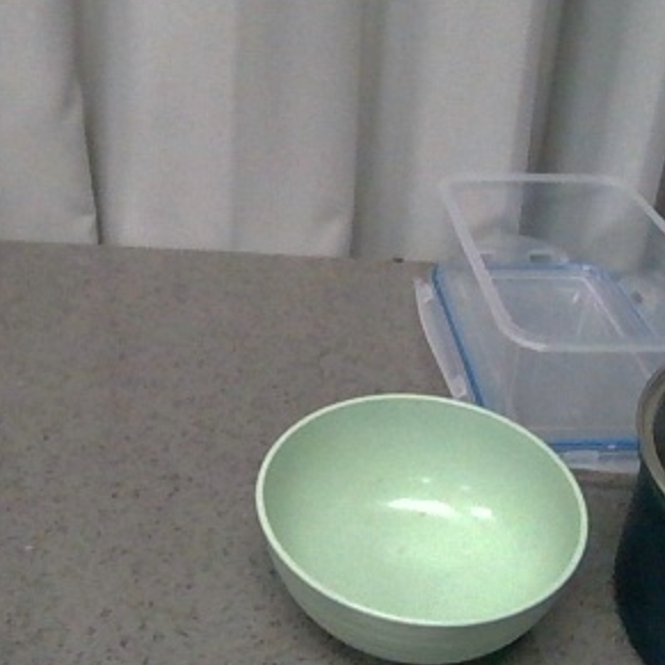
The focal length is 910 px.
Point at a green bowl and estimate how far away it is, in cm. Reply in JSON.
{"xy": [423, 519], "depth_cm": 42.9}
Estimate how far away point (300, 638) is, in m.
0.386
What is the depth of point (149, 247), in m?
0.708
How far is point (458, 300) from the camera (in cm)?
56.4
